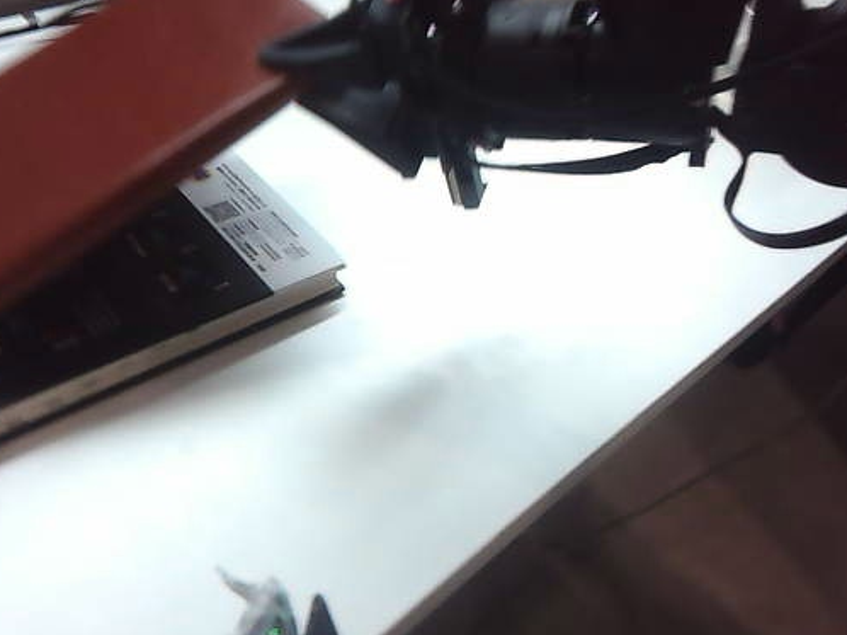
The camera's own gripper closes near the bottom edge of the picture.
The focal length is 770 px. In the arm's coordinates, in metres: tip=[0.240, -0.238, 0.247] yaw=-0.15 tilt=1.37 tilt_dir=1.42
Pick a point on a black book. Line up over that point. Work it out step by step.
Black book: pixel (221, 259)
Where the gripper would land: below the picture
Gap right in the picture ≈ -0.073 m
Gap up in the picture ≈ 0.302 m
Picture right, in the arm's axes = (cos(yaw), sin(yaw)) = (cos(-0.15), sin(-0.15)) = (0.989, -0.149)
Picture up, in the arm's axes = (-sin(yaw), cos(yaw)) = (0.149, 0.989)
Move = gap right · picture right + gap up · picture up = -0.073 · (0.989, -0.149) + 0.302 · (0.149, 0.989) = (-0.027, 0.310) m
Target = tip + move = (0.240, -0.238) + (-0.027, 0.310) = (0.213, 0.072) m
Distance to move = √((-0.027)² + 0.310²) = 0.311 m
Lined up already (within 0.02 m)? 0.311 ≥ 0.02, so no
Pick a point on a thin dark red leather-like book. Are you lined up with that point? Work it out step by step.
Thin dark red leather-like book: pixel (36, 165)
Where the gripper would land: below the picture
Gap right in the picture ≈ -0.153 m
Gap up in the picture ≈ 0.280 m
Picture right, in the arm's axes = (cos(yaw), sin(yaw)) = (cos(-0.15), sin(-0.15)) = (0.989, -0.149)
Picture up, in the arm's axes = (-sin(yaw), cos(yaw)) = (0.149, 0.989)
Move = gap right · picture right + gap up · picture up = -0.153 · (0.989, -0.149) + 0.280 · (0.149, 0.989) = (-0.110, 0.300) m
Target = tip + move = (0.240, -0.238) + (-0.110, 0.300) = (0.130, 0.062) m
Distance to move = √((-0.110)² + 0.300²) = 0.320 m
Lined up (within 0.02 m)? 0.320 ≥ 0.02, so no
